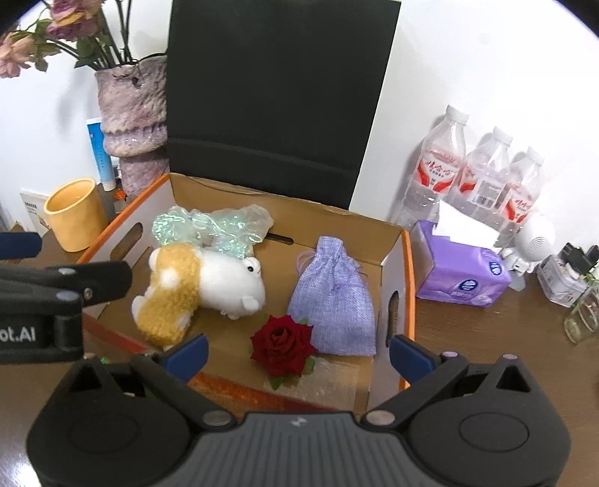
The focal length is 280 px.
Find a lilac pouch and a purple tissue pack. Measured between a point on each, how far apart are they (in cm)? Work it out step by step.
Lilac pouch: pixel (331, 295), depth ≈ 30.7 cm
Purple tissue pack: pixel (450, 271), depth ≈ 30.4 cm
Difference across the image ≈ 14.9 cm
Depth difference = 30.7 - 30.4 = 0.3 cm
Distance = √(difference across the image² + depth difference²) = √(14.9² + 0.3²) = 14.9 cm
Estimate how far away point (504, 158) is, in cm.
30.0
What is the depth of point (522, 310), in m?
0.358
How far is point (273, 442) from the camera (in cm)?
4.8
